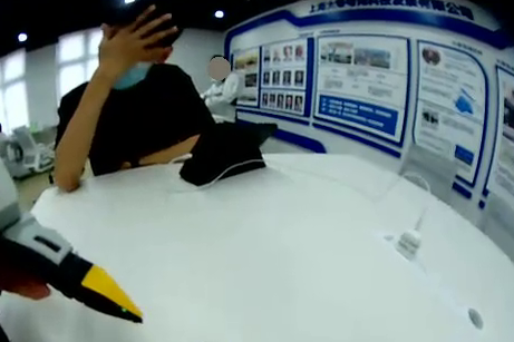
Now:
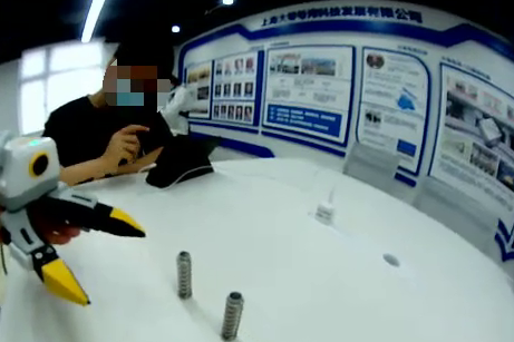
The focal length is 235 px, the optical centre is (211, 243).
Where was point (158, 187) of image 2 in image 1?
[195, 185]
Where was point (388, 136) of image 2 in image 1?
[446, 140]
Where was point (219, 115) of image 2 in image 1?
[267, 103]
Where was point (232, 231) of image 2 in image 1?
[291, 266]
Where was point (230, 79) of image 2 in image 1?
[279, 67]
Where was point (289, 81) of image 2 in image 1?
[341, 72]
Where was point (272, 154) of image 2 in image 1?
[324, 148]
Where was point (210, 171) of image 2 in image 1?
[260, 165]
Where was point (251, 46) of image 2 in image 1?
[300, 33]
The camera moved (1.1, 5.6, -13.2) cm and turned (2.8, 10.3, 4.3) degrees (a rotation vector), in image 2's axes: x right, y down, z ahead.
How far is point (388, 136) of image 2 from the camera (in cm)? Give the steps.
In image 1: (446, 140)
Lens distortion: too large to triangulate
Estimated depth ~ 140.3 cm
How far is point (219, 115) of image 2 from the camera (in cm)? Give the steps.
In image 1: (267, 103)
Lens distortion: too large to triangulate
Estimated depth ~ 321.4 cm
